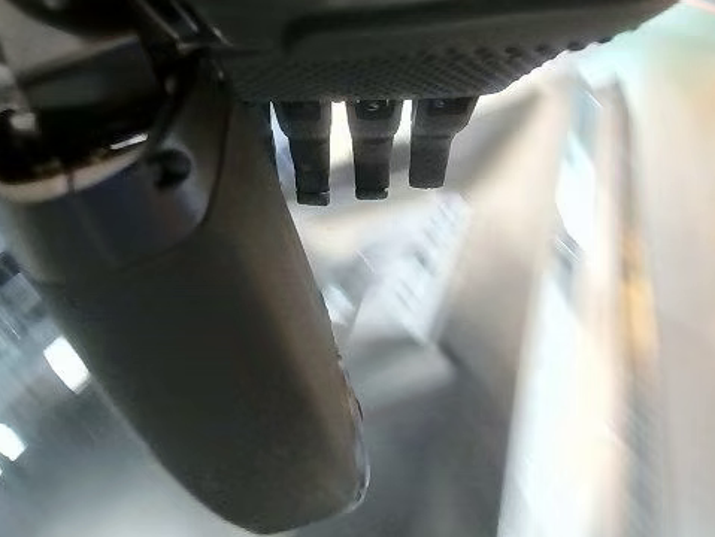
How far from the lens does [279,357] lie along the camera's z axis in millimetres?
71

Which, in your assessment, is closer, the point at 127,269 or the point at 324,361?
the point at 127,269

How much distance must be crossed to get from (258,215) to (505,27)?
39 millimetres

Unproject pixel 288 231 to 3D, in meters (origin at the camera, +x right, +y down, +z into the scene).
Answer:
(-0.012, -0.006, 0.075)

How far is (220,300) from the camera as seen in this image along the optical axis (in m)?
0.060

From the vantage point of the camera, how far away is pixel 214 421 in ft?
0.236

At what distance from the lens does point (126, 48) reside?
4.5 centimetres

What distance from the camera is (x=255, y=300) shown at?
0.064 m

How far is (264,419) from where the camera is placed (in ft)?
0.250

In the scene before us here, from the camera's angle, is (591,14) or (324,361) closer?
(591,14)

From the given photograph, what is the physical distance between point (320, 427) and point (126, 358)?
39 mm

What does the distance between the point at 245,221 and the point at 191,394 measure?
0.092 ft

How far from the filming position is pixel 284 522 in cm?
10.1

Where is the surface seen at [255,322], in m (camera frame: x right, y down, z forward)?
(-0.015, 0.008, 0.066)

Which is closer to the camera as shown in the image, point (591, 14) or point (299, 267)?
point (591, 14)

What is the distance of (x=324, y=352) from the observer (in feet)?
0.276

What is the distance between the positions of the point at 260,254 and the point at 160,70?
0.087 ft

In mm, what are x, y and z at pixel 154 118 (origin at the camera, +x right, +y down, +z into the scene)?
(-23, -17, 51)

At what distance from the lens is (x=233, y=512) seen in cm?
9.1

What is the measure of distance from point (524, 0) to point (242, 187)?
0.131 ft
